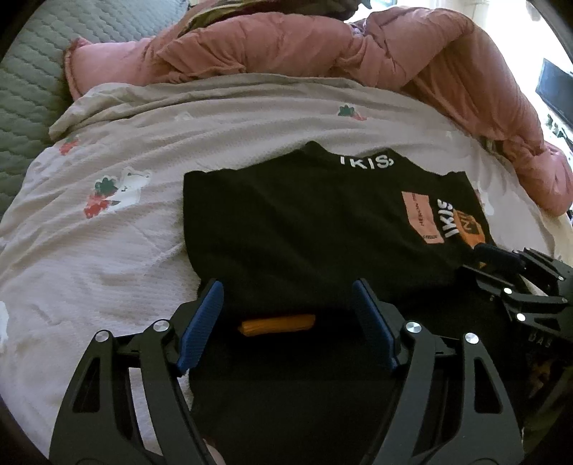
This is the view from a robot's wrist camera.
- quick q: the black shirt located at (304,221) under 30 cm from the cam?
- yes
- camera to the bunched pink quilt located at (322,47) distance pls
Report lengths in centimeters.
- approximately 36.6 cm
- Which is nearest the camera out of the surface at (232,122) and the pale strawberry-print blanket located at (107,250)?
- the pale strawberry-print blanket located at (107,250)
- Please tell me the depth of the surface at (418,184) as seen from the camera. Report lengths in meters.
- approximately 0.261 m
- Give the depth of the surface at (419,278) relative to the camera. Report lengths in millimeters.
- approximately 155 mm
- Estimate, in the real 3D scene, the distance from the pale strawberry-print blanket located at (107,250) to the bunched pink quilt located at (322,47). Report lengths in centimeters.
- approximately 53.9 cm
